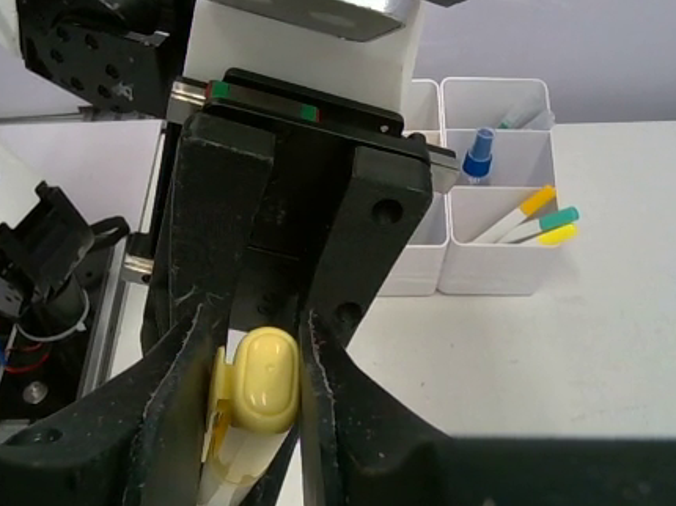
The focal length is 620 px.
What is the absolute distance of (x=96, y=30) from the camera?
0.721 feet

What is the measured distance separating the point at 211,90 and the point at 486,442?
0.120 m

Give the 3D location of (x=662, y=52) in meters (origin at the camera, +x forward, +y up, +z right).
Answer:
(0.755, 0.235, 0.379)

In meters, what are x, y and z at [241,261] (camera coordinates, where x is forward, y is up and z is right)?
(0.150, -0.002, -0.024)

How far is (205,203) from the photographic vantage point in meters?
0.139

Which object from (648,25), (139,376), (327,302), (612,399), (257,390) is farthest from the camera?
(648,25)

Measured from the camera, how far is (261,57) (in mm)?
143

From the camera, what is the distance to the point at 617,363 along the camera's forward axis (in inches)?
20.18

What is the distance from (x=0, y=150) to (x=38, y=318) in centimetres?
15.5

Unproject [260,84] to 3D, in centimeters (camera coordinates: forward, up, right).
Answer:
(14.3, 3.9, -1.8)

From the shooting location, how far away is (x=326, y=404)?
0.089m

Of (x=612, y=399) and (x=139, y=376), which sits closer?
(x=139, y=376)

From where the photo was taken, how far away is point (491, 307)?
0.546m

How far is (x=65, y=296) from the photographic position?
49.7 centimetres

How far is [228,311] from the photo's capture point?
0.514ft

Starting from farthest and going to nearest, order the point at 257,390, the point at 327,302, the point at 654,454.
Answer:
the point at 327,302, the point at 257,390, the point at 654,454

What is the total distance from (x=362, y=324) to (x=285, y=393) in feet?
1.363

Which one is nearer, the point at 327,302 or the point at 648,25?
the point at 327,302

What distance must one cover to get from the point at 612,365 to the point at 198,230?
456 mm

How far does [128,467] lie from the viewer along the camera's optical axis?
0.214ft

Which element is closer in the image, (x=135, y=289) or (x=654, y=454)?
(x=654, y=454)

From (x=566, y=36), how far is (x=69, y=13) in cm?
64.3

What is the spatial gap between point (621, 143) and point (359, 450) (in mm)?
695
